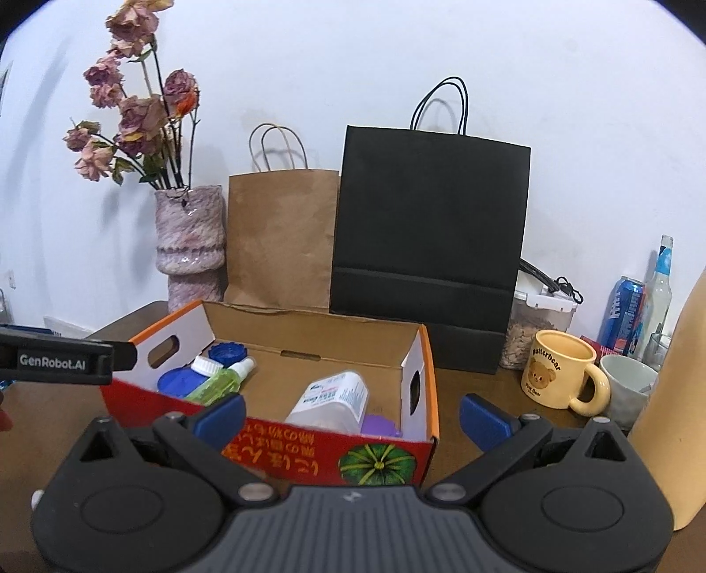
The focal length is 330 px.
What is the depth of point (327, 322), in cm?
44.5
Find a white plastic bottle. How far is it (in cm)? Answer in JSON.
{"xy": [333, 398], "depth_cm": 28.1}
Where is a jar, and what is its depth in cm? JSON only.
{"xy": [536, 326], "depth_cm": 43.1}
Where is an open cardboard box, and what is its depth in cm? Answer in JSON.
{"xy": [335, 458], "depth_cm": 23.4}
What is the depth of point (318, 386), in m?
0.320
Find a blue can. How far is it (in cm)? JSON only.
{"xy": [626, 309], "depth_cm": 43.8}
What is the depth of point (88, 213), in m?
0.648
